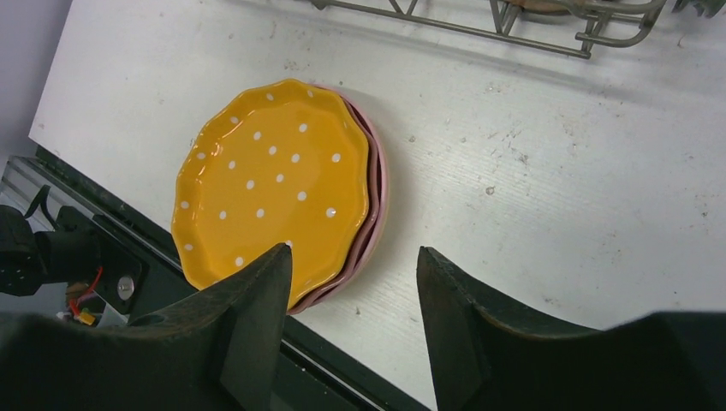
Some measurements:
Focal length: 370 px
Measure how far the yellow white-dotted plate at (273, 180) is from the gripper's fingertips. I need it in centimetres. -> 18.7 cm, roughly.
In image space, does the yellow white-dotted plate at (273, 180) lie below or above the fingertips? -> The yellow white-dotted plate at (273, 180) appears above the fingertips in the photo.
